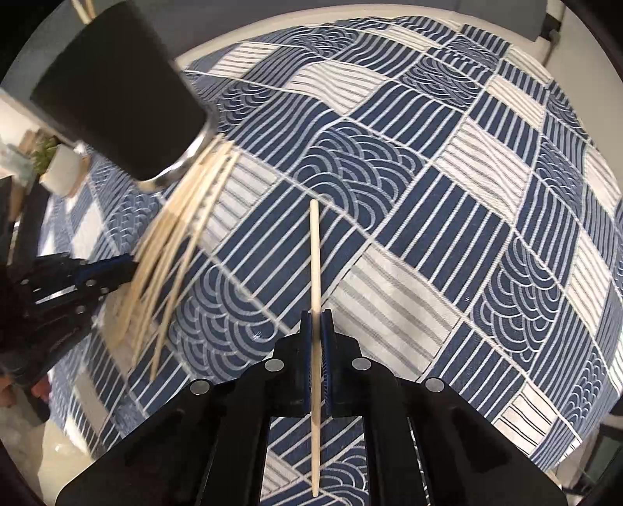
What's farther from the viewpoint: the point at (334, 133) or the point at (219, 377)? Answer: The point at (334, 133).
how about the single chopstick at pixel (314, 253), is it farther than 6 centimeters from the camera
Answer yes or no. Answer: Yes.
When you look at this photo, can you tell me which of the two, the point at (254, 157) or the point at (356, 403), is positioned farther away from the camera that took it? Answer: The point at (254, 157).
Roughly how far is the point at (254, 157) from the single chopstick at pixel (314, 253) in the actual scene, in cm? Answer: Around 8.6 centimeters.
Estimate how far the point at (334, 133) lies from the point at (134, 240) in the physical scene. In cm, please. Answer: Around 18.5 centimeters.
